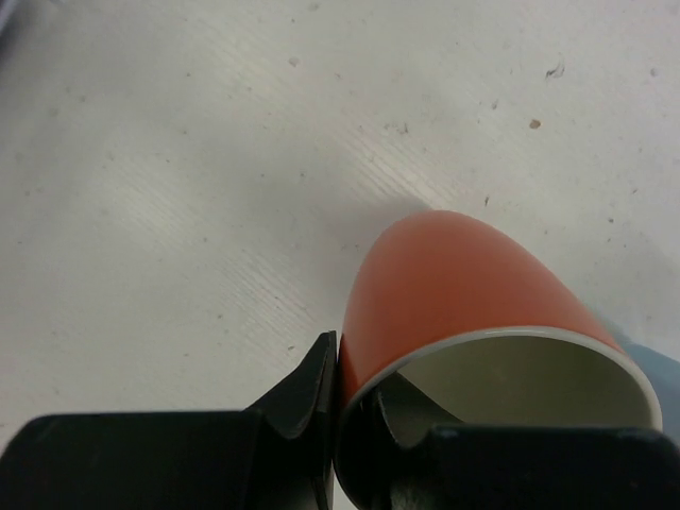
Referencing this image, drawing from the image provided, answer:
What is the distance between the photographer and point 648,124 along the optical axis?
22.4 centimetres

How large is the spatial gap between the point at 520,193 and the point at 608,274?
2.94 inches

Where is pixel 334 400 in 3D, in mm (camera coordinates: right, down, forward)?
(-3, 33, 100)

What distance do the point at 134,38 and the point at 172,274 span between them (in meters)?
0.12

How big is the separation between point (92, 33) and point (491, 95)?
202 millimetres

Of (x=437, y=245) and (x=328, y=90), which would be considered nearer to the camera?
(x=437, y=245)

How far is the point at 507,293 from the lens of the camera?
9.7 centimetres

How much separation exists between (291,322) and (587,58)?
0.21 metres

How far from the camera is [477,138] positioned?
0.22 metres

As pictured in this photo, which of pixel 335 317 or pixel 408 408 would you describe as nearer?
pixel 408 408

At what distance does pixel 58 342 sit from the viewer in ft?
0.79

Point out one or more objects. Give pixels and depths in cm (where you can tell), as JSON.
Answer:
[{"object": "table", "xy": [159, 159], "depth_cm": 21.8}, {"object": "light blue cup", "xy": [650, 361]}, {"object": "orange cup", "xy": [457, 287], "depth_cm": 10.0}]

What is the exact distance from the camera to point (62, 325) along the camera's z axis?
0.777ft

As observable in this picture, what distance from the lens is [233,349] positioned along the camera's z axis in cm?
24.5

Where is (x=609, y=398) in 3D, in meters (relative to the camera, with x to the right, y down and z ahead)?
(0.068, 0.036, 0.107)

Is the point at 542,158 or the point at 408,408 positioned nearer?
the point at 408,408

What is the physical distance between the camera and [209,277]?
0.23 meters

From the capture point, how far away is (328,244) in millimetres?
233
